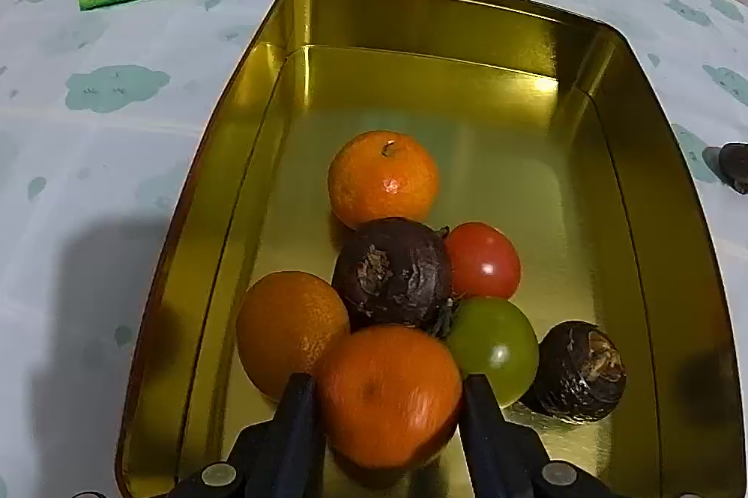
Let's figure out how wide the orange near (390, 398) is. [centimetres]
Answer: 3.4 centimetres
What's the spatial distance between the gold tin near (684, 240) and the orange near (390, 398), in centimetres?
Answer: I'd say 12.9 centimetres.
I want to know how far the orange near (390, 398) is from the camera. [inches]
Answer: 4.0 inches or so.
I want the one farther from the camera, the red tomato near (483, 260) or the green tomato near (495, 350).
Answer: The red tomato lies farther out.
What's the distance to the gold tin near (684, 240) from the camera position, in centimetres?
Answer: Close to 15.1 centimetres.
